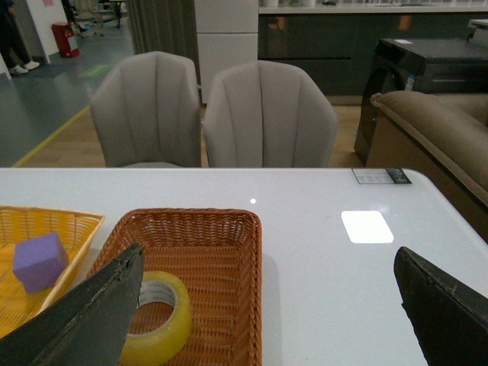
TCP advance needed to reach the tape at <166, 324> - 16.3 cm
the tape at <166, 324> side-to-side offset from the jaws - Left 10.5 cm
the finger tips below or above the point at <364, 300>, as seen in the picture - Above
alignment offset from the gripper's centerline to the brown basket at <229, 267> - Left 3.3 cm; down 30.7 cm
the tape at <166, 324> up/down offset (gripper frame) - Down 26.6 cm
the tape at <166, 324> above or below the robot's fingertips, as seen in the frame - Below
